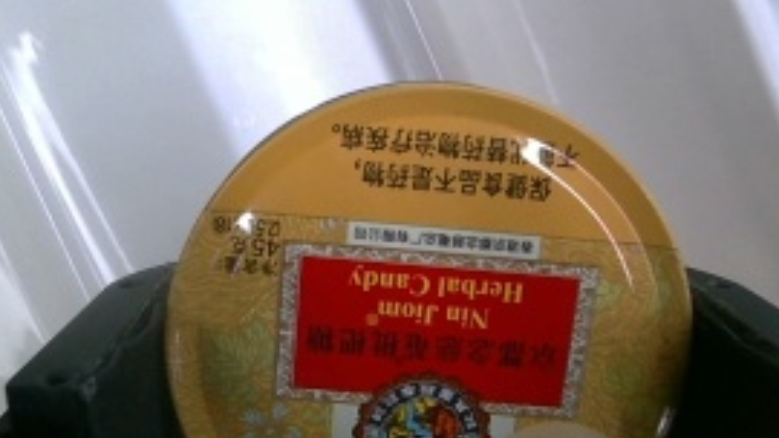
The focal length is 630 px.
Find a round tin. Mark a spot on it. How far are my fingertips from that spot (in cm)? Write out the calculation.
Where the fingertips would meet: at (415, 304), depth ≈ 11.2 cm
Round tin: at (428, 318), depth ≈ 8.0 cm
Ahead = object depth - fingertip depth = 8.0 - 11.2 = -3.2 cm
Right of the fingertips ≈ -0.1 cm
Down from the fingertips ≈ 0.0 cm
Straight-line distance = √(ahead² + right² + down²) = √((-3.2)² + (-0.1)² + 0.0²) = 3.2 cm
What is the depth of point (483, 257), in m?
0.079
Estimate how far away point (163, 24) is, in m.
0.221
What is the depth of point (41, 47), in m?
0.214
